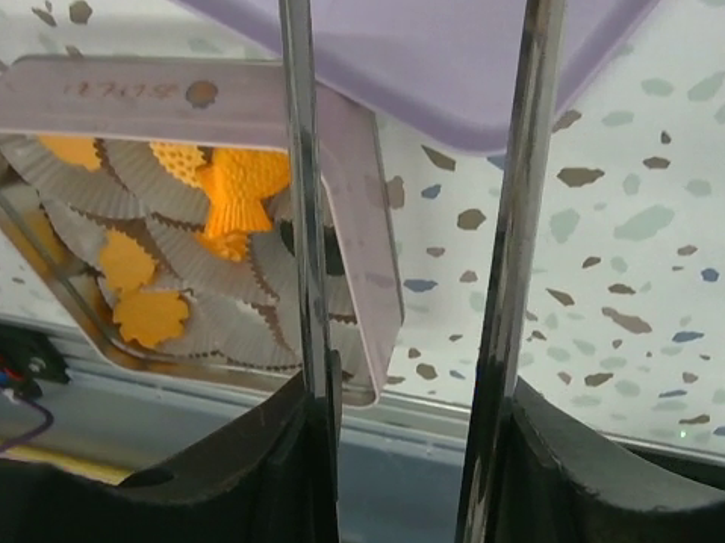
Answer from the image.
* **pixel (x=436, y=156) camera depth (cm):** 26.8
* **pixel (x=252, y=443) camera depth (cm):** 8.8
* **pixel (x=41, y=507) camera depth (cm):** 3.4
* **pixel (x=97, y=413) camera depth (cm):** 60.7
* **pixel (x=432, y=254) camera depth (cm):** 31.6
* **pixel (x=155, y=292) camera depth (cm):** 35.5
